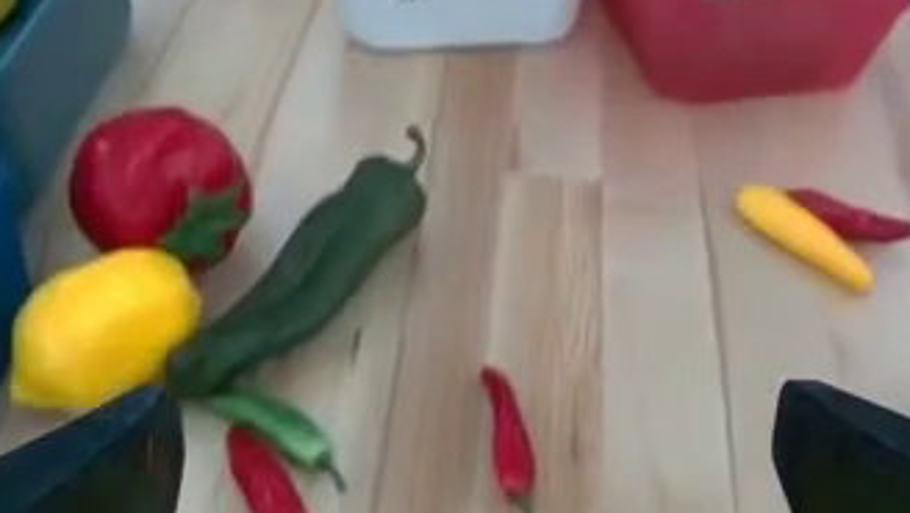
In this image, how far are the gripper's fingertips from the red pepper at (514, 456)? 19.9cm
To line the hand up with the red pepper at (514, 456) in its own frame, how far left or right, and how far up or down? right 2.9cm; down 10.5cm
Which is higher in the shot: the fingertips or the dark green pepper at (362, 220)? the dark green pepper at (362, 220)
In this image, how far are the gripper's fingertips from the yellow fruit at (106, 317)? 22.0cm
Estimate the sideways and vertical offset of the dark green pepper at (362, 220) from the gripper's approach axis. left 2.5cm; down 4.4cm
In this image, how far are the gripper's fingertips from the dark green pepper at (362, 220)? 24.4cm
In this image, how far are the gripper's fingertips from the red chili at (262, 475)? 20.1cm
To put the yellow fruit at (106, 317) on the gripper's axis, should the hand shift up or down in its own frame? down
